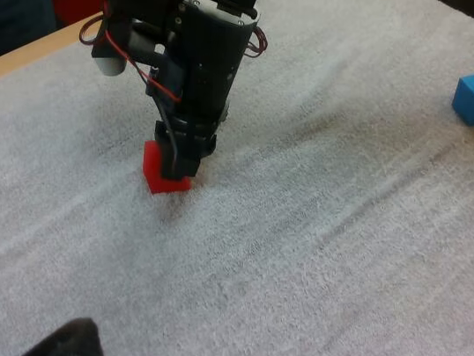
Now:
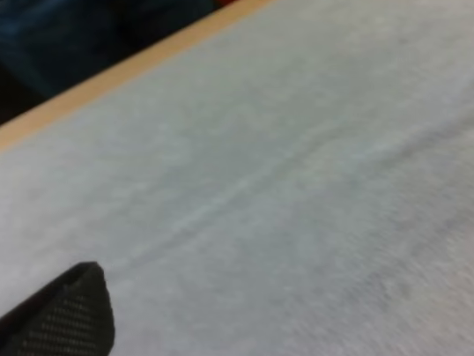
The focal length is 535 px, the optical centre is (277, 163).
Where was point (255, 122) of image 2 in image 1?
[89, 103]
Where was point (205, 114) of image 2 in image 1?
[33, 95]
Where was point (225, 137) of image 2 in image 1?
[56, 119]
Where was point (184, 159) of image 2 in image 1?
[9, 143]
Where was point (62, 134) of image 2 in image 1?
out of view
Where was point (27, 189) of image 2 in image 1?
out of view
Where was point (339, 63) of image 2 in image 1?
hidden
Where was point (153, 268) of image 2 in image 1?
out of view
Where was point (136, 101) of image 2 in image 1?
out of view
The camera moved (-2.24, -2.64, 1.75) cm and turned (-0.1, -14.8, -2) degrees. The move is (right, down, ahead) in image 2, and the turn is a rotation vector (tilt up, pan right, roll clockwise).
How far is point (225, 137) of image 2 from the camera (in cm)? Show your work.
Same point in image 1: (56, 119)
Lens distortion: small
With the camera's turn undone = (56, 119) rotated by (0.1, 14.8, 2) degrees = (207, 116)
Disparity in y = 116 − 137 = -21 px
Pixels from centre = 116 − 163 = -47 px
Depth = (focal length × move down − pixels from centre × move ahead) ÷ disparity = (535 × (-2.64) − (-47) × 1.75) ÷ (-21) = (-1412.4 − (-82.25)) ÷ (-21) = -1330.15 ÷ (-21) = 63.3 cm
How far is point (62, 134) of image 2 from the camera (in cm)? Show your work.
Same point in image 1: out of view, so can't triangulate
Depth ≈ 69.2 cm
